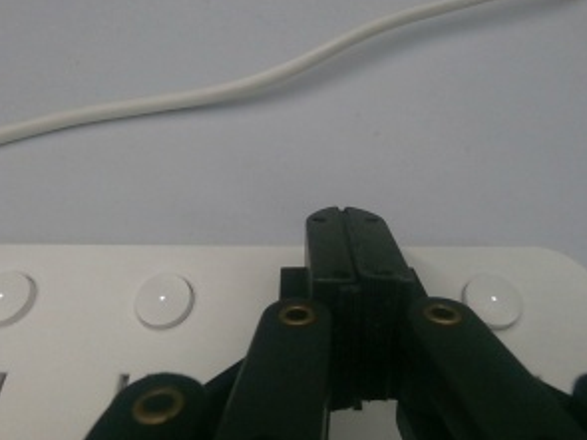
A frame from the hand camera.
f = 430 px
- the depth at the white power strip near (70, 375) in cm?
= 10.3
- How do the spot at (552, 227) and the spot at (197, 20) compare, which is closer to the camera?
= spot at (552, 227)
- Need depth of the spot at (373, 152) from the camera. (Unit: cm)
= 18.1
